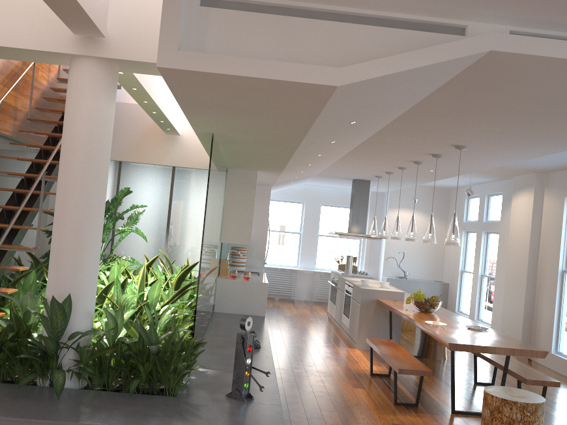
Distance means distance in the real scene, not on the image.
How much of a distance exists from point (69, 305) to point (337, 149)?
3.36 metres

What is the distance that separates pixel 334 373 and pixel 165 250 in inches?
123

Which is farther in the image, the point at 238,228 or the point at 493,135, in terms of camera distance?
the point at 238,228

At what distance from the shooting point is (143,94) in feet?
18.2

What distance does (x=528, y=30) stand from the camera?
3004mm

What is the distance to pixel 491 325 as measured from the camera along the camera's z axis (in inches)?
385

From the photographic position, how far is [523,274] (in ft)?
28.1

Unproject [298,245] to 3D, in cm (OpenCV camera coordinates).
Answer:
(34, 74, 1282)

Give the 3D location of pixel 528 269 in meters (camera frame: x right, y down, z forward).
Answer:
(3.57, 0.83, 8.47)

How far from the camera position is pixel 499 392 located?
15.2 feet

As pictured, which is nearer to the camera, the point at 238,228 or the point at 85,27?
the point at 85,27

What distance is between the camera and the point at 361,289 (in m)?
7.91

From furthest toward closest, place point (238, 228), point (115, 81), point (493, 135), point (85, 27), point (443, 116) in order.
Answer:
point (238, 228)
point (493, 135)
point (443, 116)
point (115, 81)
point (85, 27)

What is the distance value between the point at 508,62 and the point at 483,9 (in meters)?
0.35

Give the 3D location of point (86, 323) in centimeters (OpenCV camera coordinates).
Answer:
(-134, 75, 390)

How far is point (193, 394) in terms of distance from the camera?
3.92 metres

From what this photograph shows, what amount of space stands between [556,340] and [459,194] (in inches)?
180

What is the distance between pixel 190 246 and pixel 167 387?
4481mm

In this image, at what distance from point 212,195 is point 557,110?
2839 millimetres

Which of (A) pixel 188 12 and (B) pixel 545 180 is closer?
(A) pixel 188 12

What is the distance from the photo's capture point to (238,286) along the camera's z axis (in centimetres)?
757

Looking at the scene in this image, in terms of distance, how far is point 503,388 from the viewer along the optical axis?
4.79 metres

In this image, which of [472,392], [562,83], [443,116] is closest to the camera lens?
[562,83]
